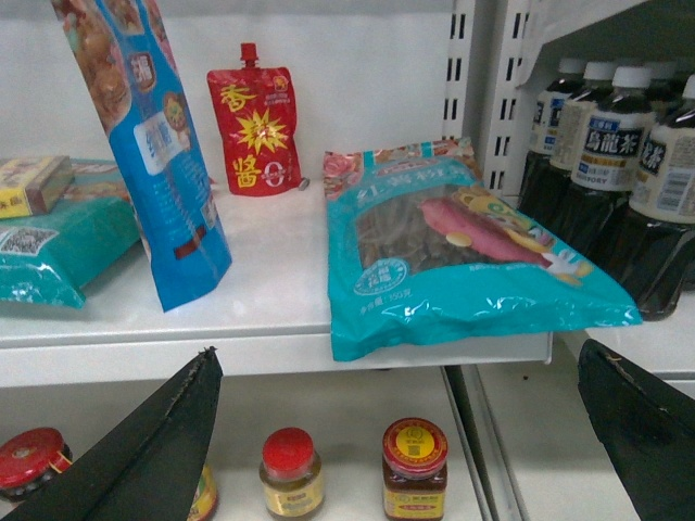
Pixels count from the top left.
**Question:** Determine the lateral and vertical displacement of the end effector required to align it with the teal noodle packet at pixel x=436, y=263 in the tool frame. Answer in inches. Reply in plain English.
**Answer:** The sideways and vertical offset from the gripper's axis to the teal noodle packet at pixel x=436, y=263 is 2.0 inches right and 3.4 inches down.

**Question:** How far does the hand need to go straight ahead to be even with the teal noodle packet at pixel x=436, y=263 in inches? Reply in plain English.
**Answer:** 7.9 inches in the pointing direction.

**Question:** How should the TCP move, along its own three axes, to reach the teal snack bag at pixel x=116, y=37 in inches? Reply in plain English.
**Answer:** 6.1 inches left, 2.3 inches up and 9.1 inches forward in the gripper frame.

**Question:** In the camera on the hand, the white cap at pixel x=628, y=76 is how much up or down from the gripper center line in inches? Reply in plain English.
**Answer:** The white cap at pixel x=628, y=76 is 0.9 inches up.

